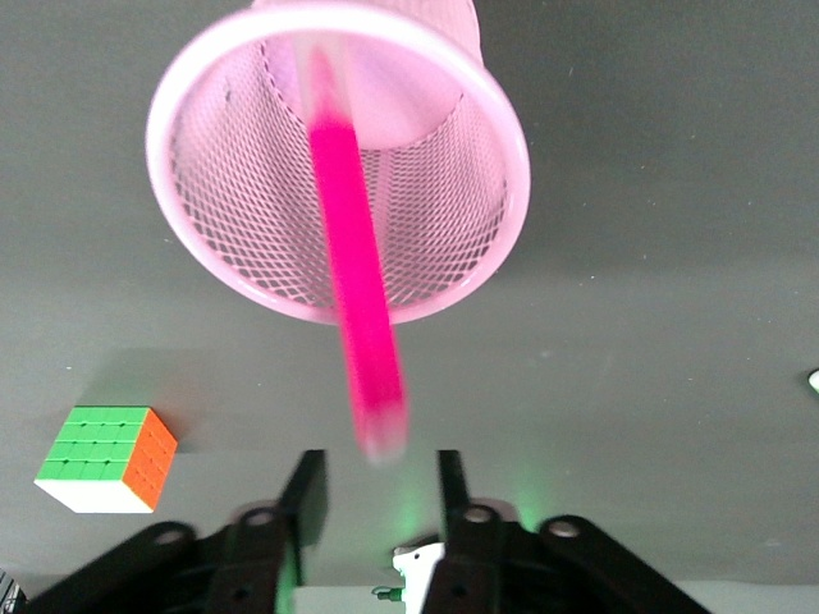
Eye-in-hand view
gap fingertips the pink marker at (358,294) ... 87 mm
